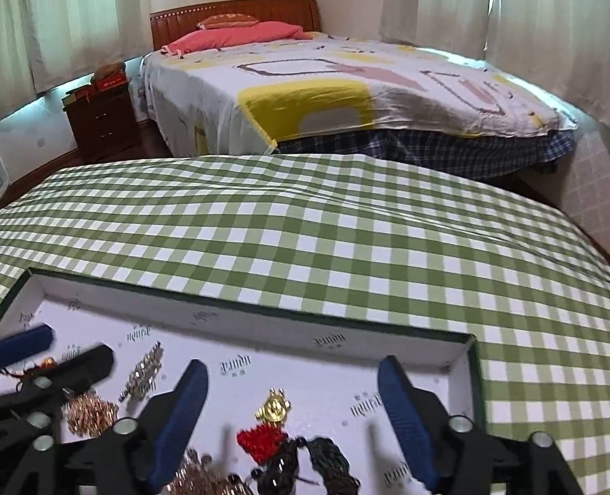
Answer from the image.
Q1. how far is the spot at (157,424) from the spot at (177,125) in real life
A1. About 0.911 meters.

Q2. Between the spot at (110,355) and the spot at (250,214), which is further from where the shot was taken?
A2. The spot at (250,214).

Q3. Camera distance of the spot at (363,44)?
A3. About 1.371 meters.

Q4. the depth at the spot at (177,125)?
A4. About 0.807 meters.

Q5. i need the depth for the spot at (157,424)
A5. About 0.069 meters.

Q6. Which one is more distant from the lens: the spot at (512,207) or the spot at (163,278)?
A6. The spot at (512,207).

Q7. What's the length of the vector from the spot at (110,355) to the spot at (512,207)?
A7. About 0.440 meters.

